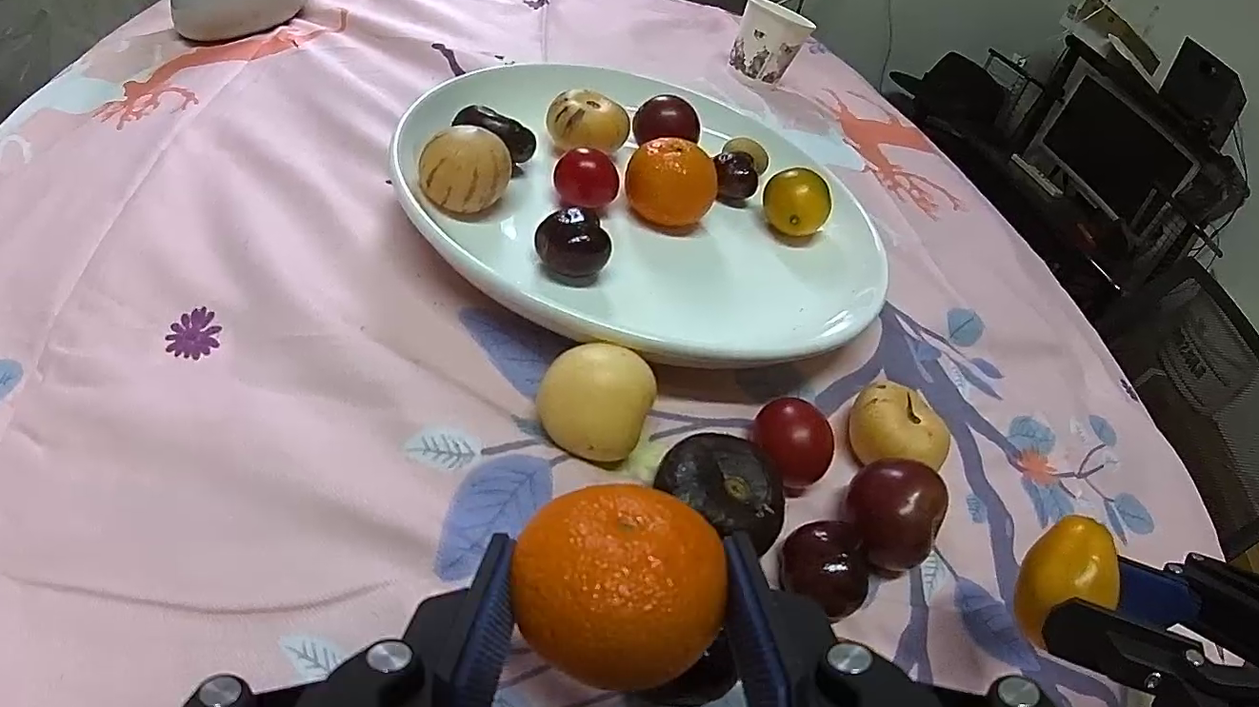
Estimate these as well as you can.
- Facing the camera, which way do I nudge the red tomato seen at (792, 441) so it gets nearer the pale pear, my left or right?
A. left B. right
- B.
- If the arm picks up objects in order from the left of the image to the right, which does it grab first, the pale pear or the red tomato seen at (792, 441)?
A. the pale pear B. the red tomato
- A.
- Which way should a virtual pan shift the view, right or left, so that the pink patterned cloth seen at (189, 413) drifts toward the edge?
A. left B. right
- B.
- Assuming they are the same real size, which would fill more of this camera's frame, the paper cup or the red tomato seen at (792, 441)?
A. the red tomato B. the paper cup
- A.
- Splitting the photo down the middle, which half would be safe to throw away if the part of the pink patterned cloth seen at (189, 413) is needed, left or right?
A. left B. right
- B.
